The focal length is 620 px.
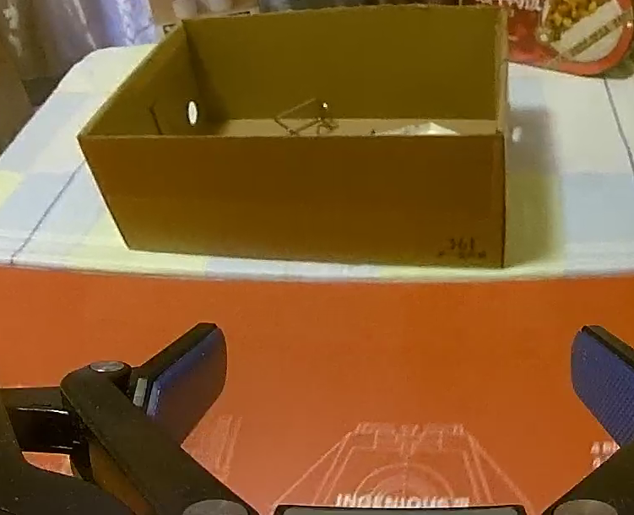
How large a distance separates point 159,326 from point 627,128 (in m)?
0.474

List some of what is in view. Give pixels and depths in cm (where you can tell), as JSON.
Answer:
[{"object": "open brown cardboard box", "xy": [309, 181], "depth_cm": 44.7}, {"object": "red lid", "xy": [334, 342], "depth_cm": 45.7}, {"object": "wire clip", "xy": [306, 121]}]

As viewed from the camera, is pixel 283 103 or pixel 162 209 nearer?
pixel 162 209

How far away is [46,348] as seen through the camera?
49.7 cm

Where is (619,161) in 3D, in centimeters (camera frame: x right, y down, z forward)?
(27.8, -8.5, 53.2)

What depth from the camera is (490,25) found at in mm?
534

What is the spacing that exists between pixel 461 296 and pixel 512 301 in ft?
0.127

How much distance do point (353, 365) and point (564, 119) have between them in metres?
0.344

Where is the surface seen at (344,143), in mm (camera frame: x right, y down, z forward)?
(18, -75, 414)

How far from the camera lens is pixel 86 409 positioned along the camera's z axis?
8.5 centimetres

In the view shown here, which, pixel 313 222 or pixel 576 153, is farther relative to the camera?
pixel 576 153

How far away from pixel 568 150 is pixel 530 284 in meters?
0.173

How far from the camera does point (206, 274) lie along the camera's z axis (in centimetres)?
52.8

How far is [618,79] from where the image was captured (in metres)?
0.622

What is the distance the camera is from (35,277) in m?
0.563

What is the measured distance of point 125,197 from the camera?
511 millimetres

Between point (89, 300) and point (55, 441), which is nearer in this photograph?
point (55, 441)

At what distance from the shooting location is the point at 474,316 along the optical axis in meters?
0.448
